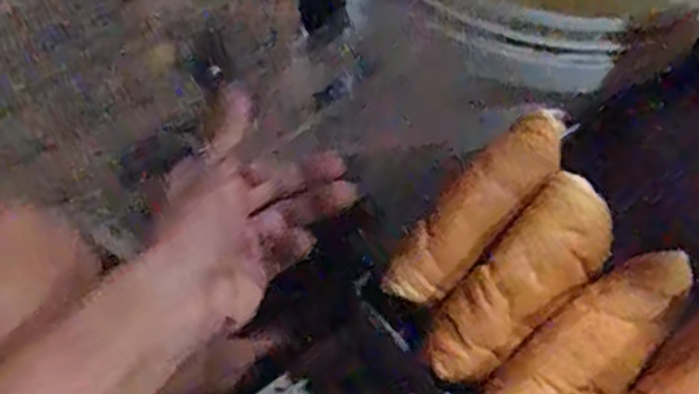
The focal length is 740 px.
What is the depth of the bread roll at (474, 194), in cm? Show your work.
Endpoints: (563, 111), (399, 296)
Physical size: about 15.3 cm
Size in the image = sqrt((563 - 399)^2 + (296 - 111)^2) = 247 px
Depth = focal length * physical size / size in the image = 740 * 15.3 / 247 = 45.8 cm
